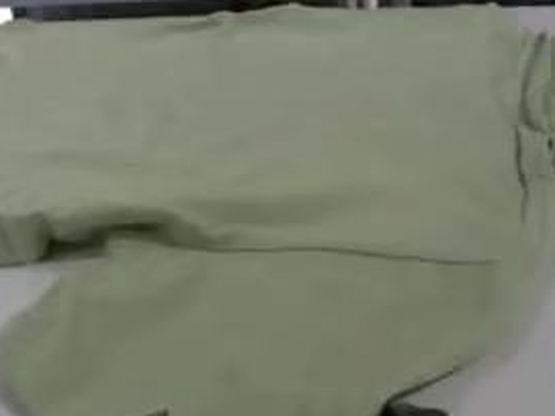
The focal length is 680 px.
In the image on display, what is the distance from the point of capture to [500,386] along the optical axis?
231 millimetres

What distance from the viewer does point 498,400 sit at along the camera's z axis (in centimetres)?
22.6

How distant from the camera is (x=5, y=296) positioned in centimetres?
30.6

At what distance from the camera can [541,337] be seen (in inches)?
9.80
